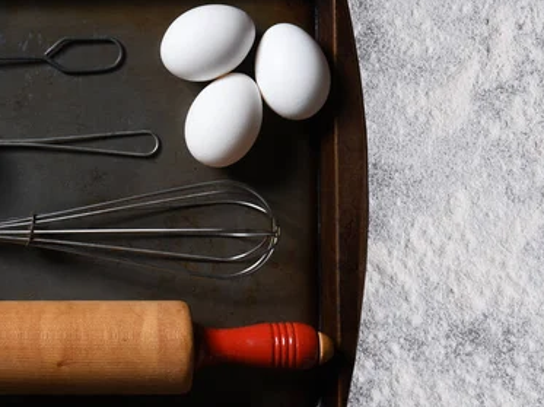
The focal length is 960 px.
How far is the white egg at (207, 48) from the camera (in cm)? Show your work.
Edges: (160, 42), (254, 41)
True span ≈ 7.3 cm
Span in pixels = √((254 - 160)² + (42 - 41)²) = 94 px
Distance from the camera = focal length · true span / span in pixels = 960 · 7.3 / 94 = 74.6 cm
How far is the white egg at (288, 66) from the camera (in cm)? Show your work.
Edges: (291, 23), (291, 120)
True span ≈ 7.6 cm
Span in pixels = 120 - 23 = 97 px
Distance from the camera = focal length · true span / span in pixels = 960 · 7.6 / 97 = 75.2 cm
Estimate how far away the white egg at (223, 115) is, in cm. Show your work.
Edges: (225, 75), (225, 167)
True span ≈ 7.1 cm
Span in pixels = 167 - 75 = 92 px
Distance from the camera = focal length · true span / span in pixels = 960 · 7.1 / 92 = 74.1 cm
